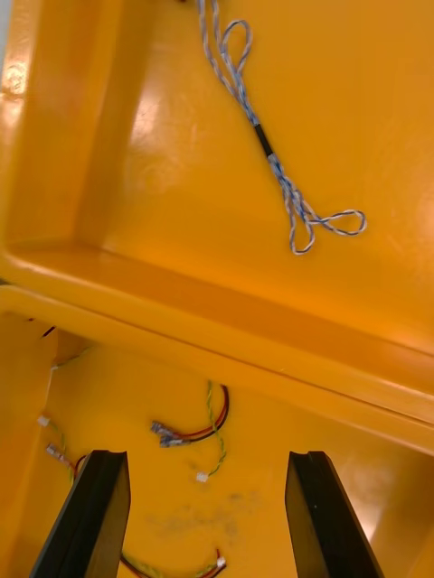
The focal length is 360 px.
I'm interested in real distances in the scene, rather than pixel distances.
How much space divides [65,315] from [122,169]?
106 millimetres

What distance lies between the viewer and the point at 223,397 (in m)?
0.254

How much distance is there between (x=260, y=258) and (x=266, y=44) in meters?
0.127

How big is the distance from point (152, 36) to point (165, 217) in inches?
4.33

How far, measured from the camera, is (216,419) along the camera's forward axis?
0.258 meters

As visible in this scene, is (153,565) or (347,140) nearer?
(347,140)

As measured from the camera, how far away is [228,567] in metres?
0.278

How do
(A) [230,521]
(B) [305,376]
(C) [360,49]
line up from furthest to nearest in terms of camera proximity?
(A) [230,521], (C) [360,49], (B) [305,376]

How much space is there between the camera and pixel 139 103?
0.226 meters

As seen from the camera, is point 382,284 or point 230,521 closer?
point 382,284

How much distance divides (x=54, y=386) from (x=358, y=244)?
241 millimetres

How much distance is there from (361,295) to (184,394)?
0.138 metres

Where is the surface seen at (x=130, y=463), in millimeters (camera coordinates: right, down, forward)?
(-61, 135, 274)

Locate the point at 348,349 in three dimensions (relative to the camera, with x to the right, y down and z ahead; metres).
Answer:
(0.078, 0.034, 0.199)

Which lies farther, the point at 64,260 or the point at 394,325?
the point at 394,325

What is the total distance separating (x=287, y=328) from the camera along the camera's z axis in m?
0.204

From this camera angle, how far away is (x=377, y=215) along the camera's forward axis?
0.216 m

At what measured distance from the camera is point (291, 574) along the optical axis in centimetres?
27.2

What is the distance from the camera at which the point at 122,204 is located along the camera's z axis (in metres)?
0.240

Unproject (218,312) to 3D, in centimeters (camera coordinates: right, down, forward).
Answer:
(0.5, 1.3, 19.4)

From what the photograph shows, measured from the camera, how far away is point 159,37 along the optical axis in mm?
217

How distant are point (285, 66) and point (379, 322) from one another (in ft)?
0.550

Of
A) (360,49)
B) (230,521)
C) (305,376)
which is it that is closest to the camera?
(305,376)
